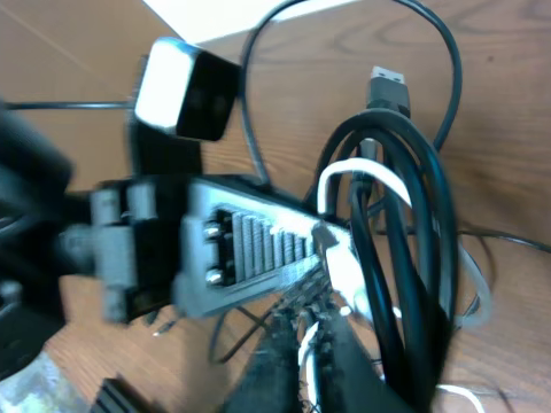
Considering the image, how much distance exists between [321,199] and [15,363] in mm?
199

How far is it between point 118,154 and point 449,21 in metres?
0.756

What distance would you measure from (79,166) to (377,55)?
678mm

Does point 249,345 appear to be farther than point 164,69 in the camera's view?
Yes

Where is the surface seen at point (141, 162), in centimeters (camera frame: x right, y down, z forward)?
(-6.4, -2.1, 18.3)

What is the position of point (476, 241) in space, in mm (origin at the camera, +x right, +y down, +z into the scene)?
(200, 35, 358)

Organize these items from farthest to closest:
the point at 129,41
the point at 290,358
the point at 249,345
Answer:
the point at 129,41, the point at 249,345, the point at 290,358

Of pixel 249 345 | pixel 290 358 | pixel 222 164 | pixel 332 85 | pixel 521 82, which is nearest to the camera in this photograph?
pixel 290 358

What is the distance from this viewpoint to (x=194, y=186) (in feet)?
0.550

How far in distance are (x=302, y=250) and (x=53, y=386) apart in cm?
89.5

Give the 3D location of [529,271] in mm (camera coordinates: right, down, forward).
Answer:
(228, 58, 321)

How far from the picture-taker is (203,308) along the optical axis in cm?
17.1

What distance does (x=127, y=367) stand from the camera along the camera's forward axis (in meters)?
0.599

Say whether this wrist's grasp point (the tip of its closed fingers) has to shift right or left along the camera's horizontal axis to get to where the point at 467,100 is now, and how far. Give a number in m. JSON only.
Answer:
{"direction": "right", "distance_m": 0.224}

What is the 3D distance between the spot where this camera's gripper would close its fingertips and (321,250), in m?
0.057

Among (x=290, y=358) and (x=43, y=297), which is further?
(x=43, y=297)

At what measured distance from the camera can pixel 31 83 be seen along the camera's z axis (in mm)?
772

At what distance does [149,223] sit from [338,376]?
0.119 metres

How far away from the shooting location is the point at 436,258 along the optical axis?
0.105 m

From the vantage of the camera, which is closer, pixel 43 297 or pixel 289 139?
pixel 43 297

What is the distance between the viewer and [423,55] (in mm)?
499

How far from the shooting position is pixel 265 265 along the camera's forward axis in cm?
16.6

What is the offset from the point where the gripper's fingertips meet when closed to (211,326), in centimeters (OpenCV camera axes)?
(-9.3, 13.4, 43.3)

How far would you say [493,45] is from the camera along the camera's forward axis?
439mm

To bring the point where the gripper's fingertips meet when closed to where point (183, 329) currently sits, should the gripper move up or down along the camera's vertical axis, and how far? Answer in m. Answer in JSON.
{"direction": "down", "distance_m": 0.149}

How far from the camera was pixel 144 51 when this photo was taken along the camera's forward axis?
92.3 centimetres

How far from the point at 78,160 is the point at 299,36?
1.811 feet
